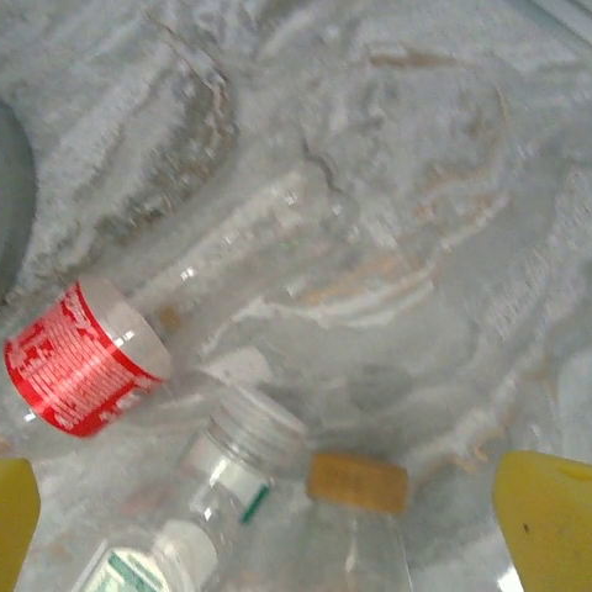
### Horizontal direction for moving the brown-capped bottle at (358, 484) to the red-labelled bottle at (86, 358)? (left/right)
Left

### Tell me whether the brown-capped bottle at (358, 484) needs to go down or up in the image to reach the red-labelled bottle at (86, 358).
Up

